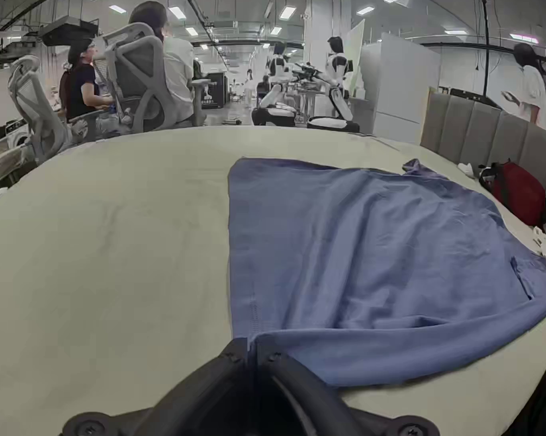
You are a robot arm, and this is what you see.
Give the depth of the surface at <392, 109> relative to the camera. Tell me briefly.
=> Roughly 2.820 m from the viewpoint.
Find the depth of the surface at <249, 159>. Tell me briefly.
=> About 0.497 m.
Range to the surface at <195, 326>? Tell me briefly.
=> It's about 0.154 m away.
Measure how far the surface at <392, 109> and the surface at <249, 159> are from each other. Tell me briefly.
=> Around 3.289 m.
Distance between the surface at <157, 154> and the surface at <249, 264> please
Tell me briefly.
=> It comes to 0.516 m.
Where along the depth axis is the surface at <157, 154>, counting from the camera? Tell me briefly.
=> About 0.571 m from the camera.
